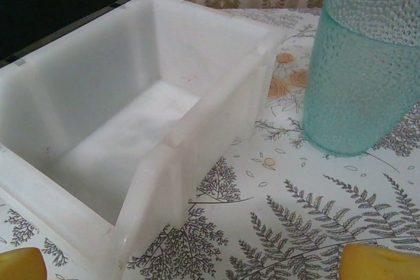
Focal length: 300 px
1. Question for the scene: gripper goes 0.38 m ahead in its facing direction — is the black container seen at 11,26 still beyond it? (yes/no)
no
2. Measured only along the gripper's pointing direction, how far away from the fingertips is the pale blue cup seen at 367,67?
4 in
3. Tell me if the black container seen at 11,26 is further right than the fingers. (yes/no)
no
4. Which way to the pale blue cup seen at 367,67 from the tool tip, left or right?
right
